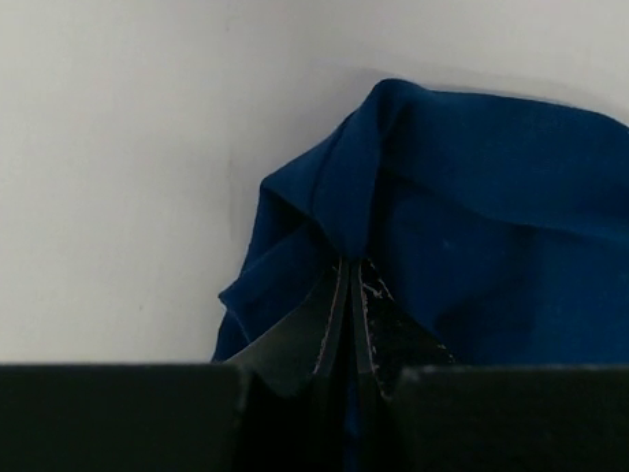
(1) What's the distance between the surface at (x=186, y=151) and the surface at (x=518, y=2)?
1) 6.0 cm 2) 11.3 cm
Solution: 2
(2) Give the 3D distance separating the surface at (x=282, y=138) and the surface at (x=267, y=211).
1) 5.4 cm 2) 2.5 cm
Solution: 2
(3) need distance the surface at (x=576, y=103) to the surface at (x=376, y=71)
1) 6.0 cm 2) 2.3 cm 3) 3.7 cm
Solution: 1
(4) Do you think the surface at (x=576, y=103) or the surface at (x=186, y=151) is closer to the camera?
1) the surface at (x=576, y=103) 2) the surface at (x=186, y=151)
Solution: 1
(5) The surface at (x=267, y=211): less than 40 cm from camera?
1) Yes 2) No
Solution: 1
(6) What depth would a depth sensor at the camera report for the surface at (x=476, y=81)?
1) 15.6 cm 2) 8.6 cm
Solution: 1
(7) depth from camera for the surface at (x=282, y=138)
1) 17.0 cm 2) 33.0 cm
Solution: 1
